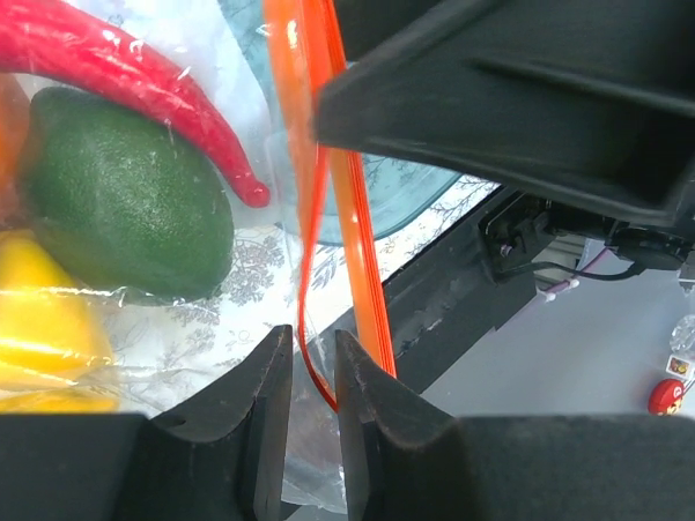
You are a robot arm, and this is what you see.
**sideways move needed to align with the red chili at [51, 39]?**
3.0 in left

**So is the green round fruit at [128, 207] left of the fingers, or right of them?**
Left

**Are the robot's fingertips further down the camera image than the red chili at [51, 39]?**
Yes

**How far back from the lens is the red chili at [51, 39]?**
5.1 in

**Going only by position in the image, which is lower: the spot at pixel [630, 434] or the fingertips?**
The spot at pixel [630, 434]

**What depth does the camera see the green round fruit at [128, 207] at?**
6.1 in

